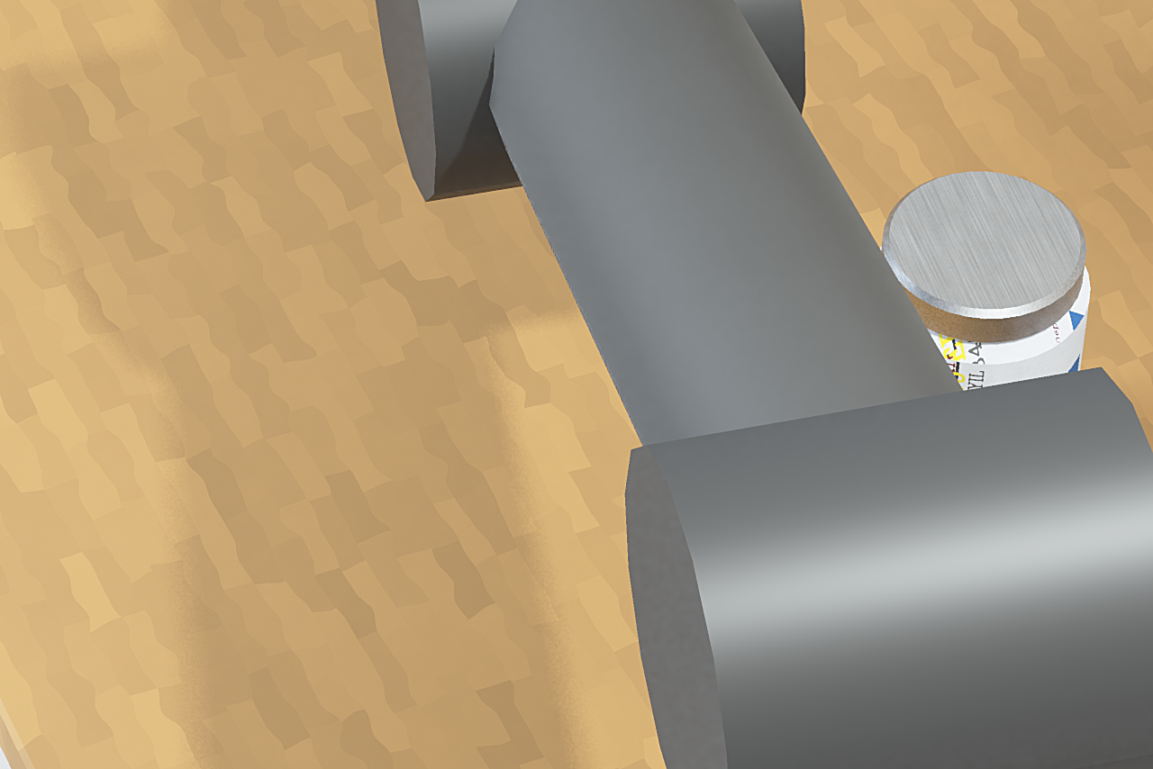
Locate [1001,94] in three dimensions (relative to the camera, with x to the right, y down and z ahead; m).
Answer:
(0.152, -0.104, 1.569)

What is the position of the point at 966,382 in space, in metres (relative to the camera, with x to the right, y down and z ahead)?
(0.122, -0.001, 1.368)

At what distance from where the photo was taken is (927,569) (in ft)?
3.144

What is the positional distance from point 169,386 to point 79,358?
0.111 feet

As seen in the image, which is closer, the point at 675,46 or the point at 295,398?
the point at 675,46

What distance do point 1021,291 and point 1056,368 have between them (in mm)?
35

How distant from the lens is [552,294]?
4.931ft

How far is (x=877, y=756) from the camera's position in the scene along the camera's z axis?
96.2cm

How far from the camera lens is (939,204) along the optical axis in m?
1.380

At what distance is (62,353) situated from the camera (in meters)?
1.484

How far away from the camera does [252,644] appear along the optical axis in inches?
55.13

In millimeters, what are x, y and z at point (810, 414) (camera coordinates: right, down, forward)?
(54, 7, 1013)

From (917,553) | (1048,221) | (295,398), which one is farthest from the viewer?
(295,398)

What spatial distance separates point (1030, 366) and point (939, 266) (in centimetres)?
4.2

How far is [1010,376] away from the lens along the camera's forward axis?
136.7 centimetres

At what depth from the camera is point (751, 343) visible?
1044 mm

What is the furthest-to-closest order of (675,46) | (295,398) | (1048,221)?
(295,398) → (1048,221) → (675,46)

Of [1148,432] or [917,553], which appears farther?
[1148,432]

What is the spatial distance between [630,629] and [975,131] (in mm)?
259

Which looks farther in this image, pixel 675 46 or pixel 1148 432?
pixel 1148 432

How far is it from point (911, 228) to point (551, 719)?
19.2 cm

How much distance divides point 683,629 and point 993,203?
42.9 cm

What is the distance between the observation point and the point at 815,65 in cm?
157.9
